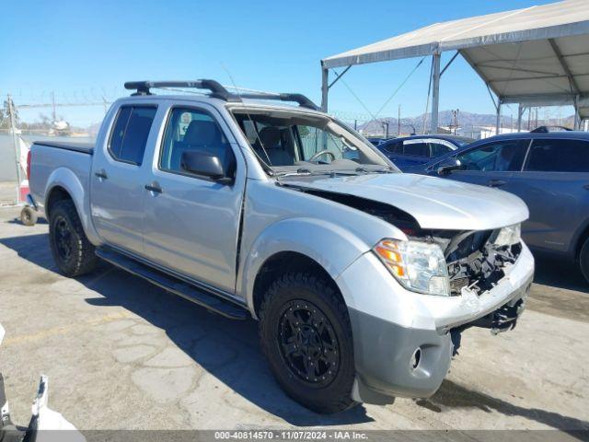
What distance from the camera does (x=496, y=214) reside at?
2.84m

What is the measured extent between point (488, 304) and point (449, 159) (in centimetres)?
423

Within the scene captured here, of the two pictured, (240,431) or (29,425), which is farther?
(240,431)

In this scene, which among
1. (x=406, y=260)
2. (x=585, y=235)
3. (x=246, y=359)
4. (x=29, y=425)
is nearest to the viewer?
(x=29, y=425)

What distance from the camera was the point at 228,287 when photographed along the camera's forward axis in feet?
11.0

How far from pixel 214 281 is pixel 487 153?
444cm

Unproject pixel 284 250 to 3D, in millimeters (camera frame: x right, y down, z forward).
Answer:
(-57, 171, 2830)

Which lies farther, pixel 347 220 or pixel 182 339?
pixel 182 339

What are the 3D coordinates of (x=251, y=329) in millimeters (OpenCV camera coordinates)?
(-372, 941, 4180)

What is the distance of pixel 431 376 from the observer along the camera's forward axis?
8.02 ft

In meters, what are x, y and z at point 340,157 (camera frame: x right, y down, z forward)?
(0.39, -0.53, 4.07)

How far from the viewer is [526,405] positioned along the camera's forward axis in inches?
121

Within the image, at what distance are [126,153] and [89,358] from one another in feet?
6.09

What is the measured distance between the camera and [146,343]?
376 centimetres

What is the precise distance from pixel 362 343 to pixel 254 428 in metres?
0.85

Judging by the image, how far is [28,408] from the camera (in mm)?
2859

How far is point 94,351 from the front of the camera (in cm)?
361

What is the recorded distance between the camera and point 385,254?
8.04 feet

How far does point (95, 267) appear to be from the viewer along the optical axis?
5410 mm

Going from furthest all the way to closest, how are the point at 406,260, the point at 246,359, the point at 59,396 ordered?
the point at 246,359, the point at 59,396, the point at 406,260

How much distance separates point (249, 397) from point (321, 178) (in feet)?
5.00

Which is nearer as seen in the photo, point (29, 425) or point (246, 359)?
point (29, 425)

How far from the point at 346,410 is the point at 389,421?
261 millimetres
